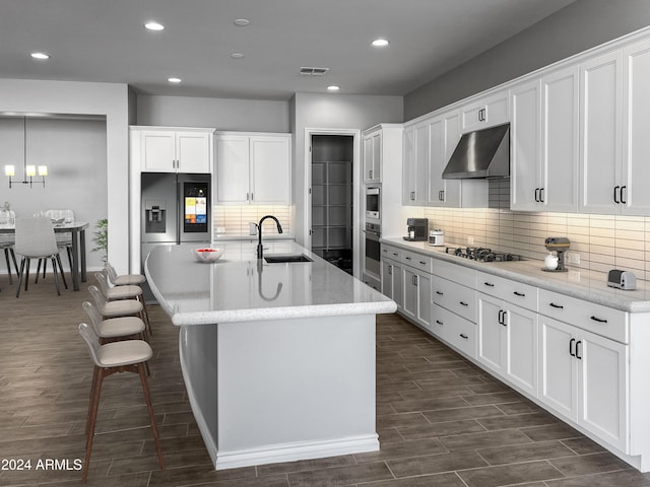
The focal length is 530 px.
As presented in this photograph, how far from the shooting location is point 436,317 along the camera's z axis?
5062 millimetres

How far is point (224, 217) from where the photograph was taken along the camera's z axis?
298 inches

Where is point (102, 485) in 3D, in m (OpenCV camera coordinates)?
(-1.08, 1.17, 2.57)

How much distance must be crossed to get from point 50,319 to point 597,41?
19.8 feet

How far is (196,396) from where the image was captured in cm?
340

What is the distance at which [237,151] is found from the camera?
733cm

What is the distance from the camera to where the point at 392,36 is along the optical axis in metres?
4.88

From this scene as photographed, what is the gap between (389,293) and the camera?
6.35 meters

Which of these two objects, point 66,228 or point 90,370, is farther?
point 66,228

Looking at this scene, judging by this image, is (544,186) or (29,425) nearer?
(29,425)

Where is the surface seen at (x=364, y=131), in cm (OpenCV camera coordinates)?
(54, -155, 733)

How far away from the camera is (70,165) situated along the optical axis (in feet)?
30.9

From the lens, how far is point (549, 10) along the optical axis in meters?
4.21

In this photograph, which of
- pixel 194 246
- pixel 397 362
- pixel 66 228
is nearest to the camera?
pixel 397 362

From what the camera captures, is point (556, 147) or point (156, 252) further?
point (156, 252)

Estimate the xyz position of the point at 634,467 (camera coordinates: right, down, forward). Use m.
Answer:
(1.60, 1.16, 2.75)

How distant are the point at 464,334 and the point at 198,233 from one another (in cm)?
388

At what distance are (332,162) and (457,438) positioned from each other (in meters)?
6.12

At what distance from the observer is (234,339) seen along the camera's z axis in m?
2.71

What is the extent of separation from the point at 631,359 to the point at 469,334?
5.72ft

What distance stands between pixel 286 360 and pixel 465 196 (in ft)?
9.92

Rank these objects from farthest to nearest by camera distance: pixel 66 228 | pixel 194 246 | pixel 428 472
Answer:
pixel 66 228
pixel 194 246
pixel 428 472

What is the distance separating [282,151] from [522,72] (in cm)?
361
